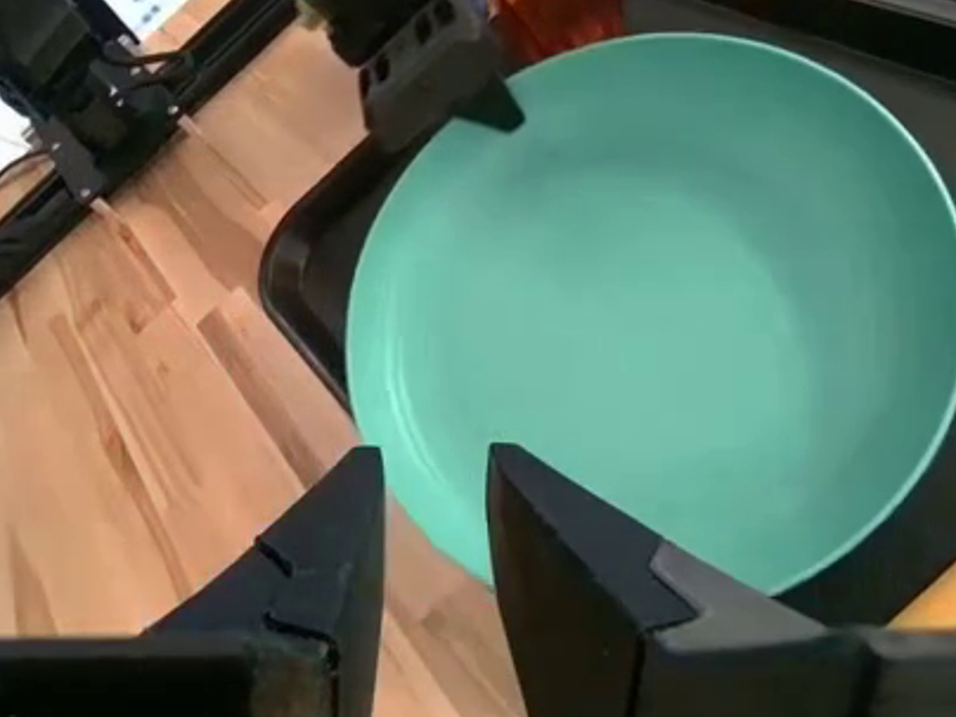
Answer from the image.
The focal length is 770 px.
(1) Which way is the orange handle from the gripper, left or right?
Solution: right
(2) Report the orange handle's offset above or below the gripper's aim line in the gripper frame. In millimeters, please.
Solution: down: 128 mm
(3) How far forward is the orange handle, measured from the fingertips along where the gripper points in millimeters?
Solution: 129 mm
